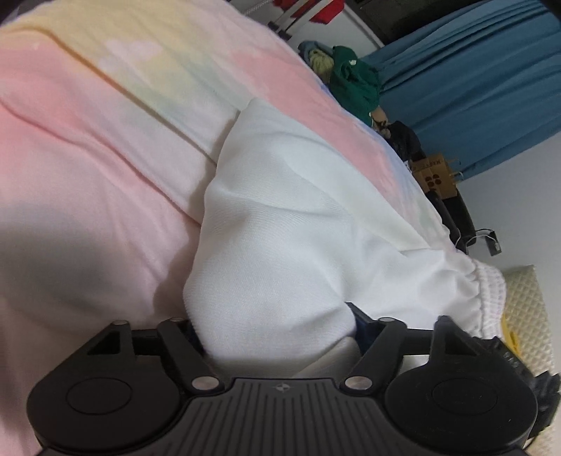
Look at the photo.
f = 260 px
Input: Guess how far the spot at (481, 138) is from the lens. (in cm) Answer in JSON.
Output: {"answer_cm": 145.3}
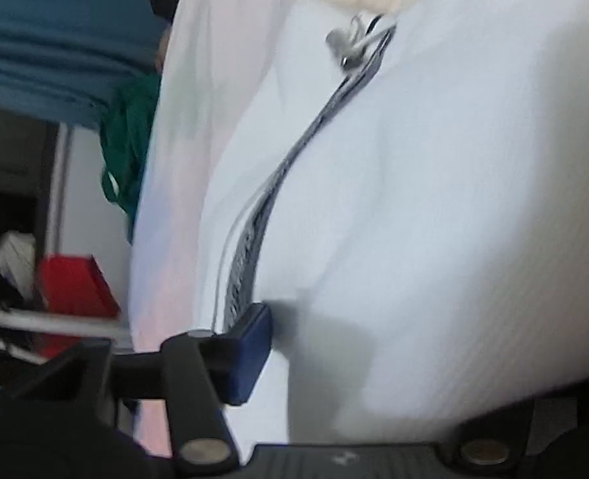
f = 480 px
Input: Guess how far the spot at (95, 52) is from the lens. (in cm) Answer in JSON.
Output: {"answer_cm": 141.0}
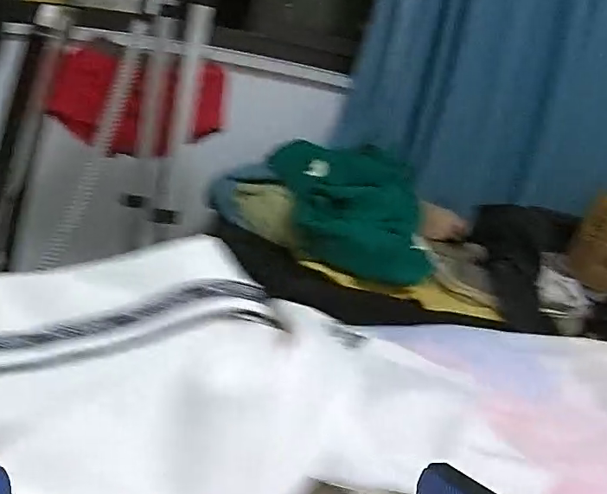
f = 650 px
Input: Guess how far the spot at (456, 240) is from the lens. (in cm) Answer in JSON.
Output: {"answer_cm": 169.7}
